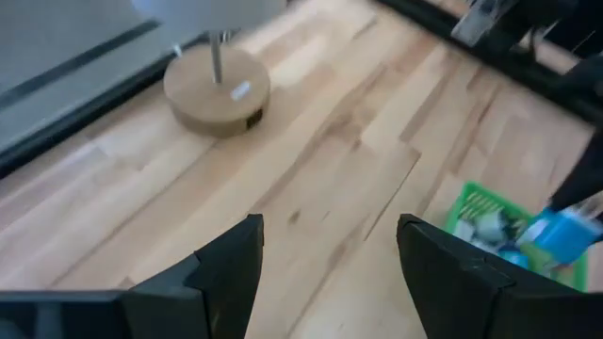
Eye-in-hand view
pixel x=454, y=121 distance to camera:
490 millimetres.
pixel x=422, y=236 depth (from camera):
86 millimetres.
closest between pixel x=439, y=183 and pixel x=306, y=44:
Pixel x=439, y=183.
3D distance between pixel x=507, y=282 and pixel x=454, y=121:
486 millimetres.
